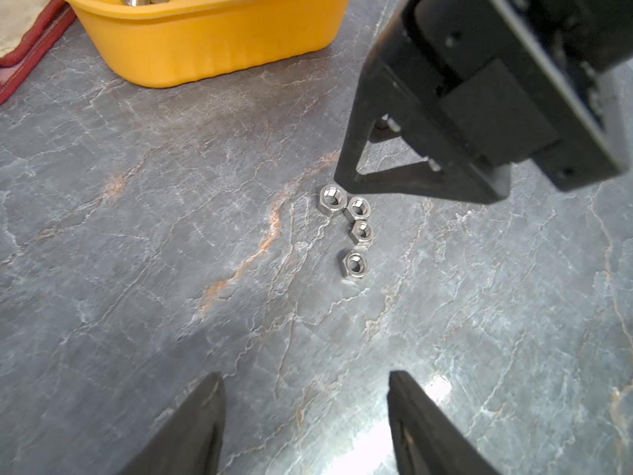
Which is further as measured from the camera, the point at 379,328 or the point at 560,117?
the point at 379,328

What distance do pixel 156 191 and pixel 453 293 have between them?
0.767ft

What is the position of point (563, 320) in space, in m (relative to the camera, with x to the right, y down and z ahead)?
(0.200, 0.063, 0.228)

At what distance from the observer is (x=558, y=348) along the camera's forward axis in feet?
0.713

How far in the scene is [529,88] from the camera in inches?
2.69

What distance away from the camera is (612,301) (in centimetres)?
24.7

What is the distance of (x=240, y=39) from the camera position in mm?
209

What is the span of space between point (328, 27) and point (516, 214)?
0.240 meters

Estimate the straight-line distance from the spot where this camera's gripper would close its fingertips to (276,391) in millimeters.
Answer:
78

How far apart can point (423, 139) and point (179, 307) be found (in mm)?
159

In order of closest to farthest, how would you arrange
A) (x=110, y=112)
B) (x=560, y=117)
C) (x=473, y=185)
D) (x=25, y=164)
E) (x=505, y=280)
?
(x=560, y=117) < (x=473, y=185) < (x=25, y=164) < (x=110, y=112) < (x=505, y=280)

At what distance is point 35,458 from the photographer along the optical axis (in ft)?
0.414

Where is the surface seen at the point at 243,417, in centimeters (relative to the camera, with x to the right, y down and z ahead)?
(-4.3, 9.7, 15.3)

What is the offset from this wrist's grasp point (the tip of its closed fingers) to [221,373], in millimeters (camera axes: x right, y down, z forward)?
(-52, 27, 62)

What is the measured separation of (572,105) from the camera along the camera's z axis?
69 millimetres

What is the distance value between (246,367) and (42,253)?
142 millimetres

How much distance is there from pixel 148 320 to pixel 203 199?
0.273 feet

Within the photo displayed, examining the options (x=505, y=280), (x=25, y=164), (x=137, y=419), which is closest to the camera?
(x=137, y=419)

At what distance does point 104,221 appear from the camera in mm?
171

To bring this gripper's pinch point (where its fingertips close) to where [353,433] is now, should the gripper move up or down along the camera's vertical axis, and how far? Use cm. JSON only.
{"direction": "down", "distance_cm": 6.1}

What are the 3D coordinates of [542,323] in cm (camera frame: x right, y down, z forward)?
(17.9, 6.4, 22.2)

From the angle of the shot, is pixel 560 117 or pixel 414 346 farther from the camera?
pixel 414 346

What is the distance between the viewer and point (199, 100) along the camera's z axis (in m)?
0.222

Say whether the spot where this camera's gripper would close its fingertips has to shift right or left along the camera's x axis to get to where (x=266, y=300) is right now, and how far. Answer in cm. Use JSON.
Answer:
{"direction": "left", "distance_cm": 2.9}

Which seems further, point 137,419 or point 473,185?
point 137,419

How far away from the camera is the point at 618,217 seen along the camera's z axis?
0.290m

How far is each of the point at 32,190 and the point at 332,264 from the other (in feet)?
0.681
